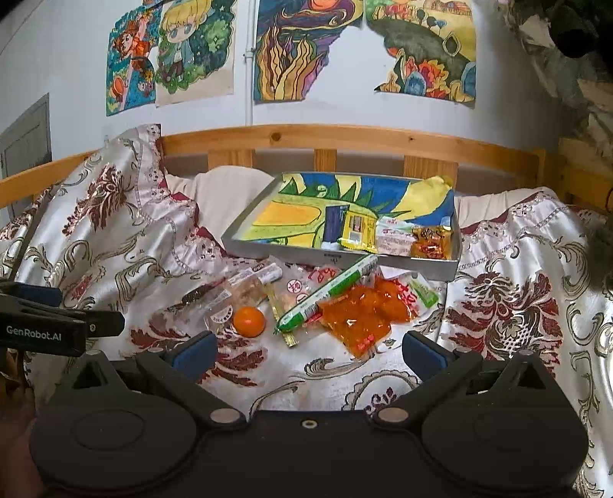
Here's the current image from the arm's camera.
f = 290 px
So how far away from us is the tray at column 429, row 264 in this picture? About 34 centimetres.
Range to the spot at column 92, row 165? About 43 centimetres.
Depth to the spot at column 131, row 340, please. About 26 centimetres.
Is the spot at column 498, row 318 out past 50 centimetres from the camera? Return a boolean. False
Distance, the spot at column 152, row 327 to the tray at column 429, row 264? About 34 centimetres.
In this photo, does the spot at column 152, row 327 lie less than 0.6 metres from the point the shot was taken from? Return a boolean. True
